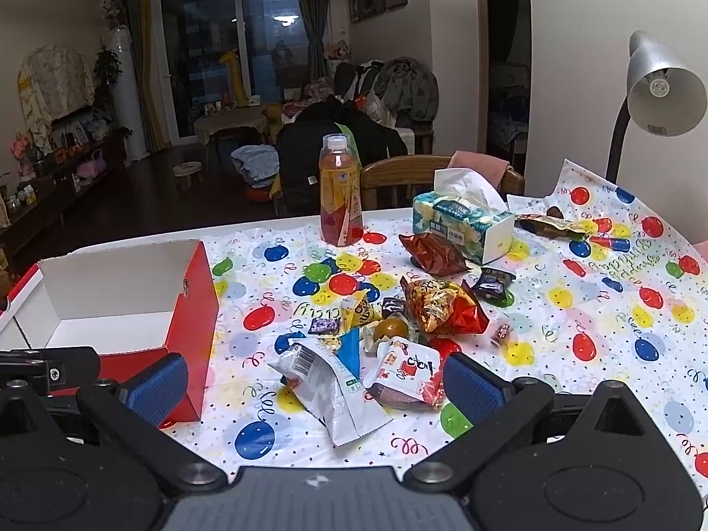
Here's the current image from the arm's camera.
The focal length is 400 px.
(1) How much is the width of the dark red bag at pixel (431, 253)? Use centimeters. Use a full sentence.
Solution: The breadth of the dark red bag at pixel (431, 253) is about 5.8 centimeters.
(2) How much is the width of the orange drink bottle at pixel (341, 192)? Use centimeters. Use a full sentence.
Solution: The breadth of the orange drink bottle at pixel (341, 192) is about 6.6 centimeters.
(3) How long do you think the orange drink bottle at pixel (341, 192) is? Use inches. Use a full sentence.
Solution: The object referred to as the orange drink bottle at pixel (341, 192) is roughly 7.3 inches long.
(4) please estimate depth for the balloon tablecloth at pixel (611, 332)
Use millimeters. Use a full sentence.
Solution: From the viewpoint of this photo, the balloon tablecloth at pixel (611, 332) is 411 millimeters away.
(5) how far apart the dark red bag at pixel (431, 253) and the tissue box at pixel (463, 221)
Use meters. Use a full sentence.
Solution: The vector from the dark red bag at pixel (431, 253) to the tissue box at pixel (463, 221) has a length of 0.078 meters.
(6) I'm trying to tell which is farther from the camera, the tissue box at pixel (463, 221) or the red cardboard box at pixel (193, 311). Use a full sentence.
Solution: Of the tissue box at pixel (463, 221) and the red cardboard box at pixel (193, 311), the one farther from the camera is the tissue box.
